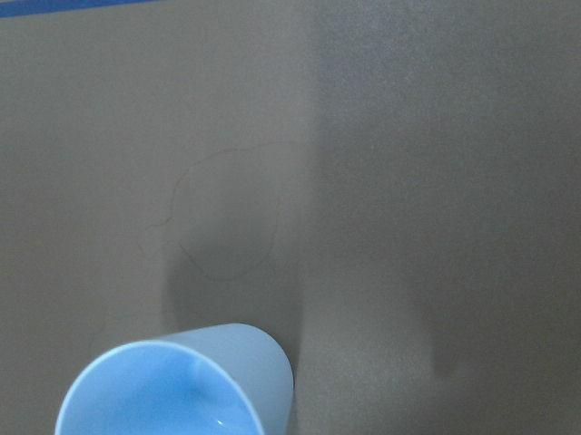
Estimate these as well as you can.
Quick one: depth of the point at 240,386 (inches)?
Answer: That's 5.2in.
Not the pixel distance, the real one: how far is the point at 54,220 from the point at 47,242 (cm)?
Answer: approx 1.3cm
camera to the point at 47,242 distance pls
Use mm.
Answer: The point at 47,242 sits about 246mm away.
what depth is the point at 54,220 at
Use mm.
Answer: The camera is 246mm from the point at 54,220.
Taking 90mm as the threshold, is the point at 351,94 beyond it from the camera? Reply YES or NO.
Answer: YES.
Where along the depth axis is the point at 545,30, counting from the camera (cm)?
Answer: Looks like 19.5cm.
